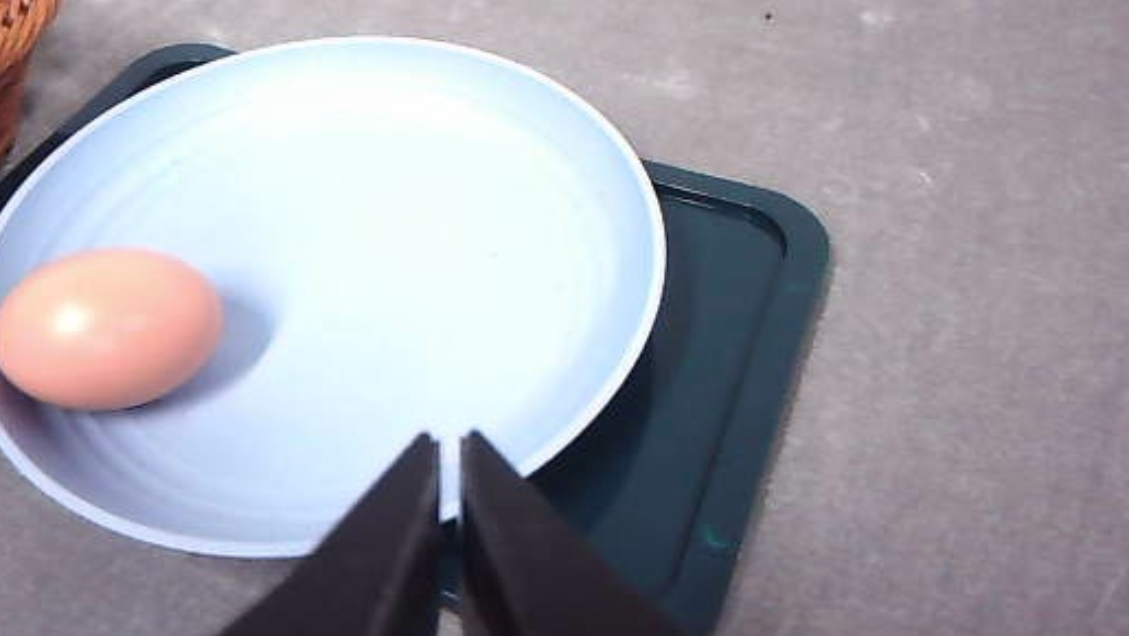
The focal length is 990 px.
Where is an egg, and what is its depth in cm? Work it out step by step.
Pixel: (108, 325)
Edge pixels: (107, 248), (107, 409)
Apparent span = 409 − 248 = 161 px
Physical span ≈ 4.3 cm
Depth = focal length × physical span ÷ apparent span = 990 × 4.3 ÷ 161 = 26.4 cm
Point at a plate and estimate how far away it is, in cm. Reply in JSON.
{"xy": [424, 231], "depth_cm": 31.6}
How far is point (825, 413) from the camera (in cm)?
27.2
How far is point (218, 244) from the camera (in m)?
0.32
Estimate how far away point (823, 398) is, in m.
0.28
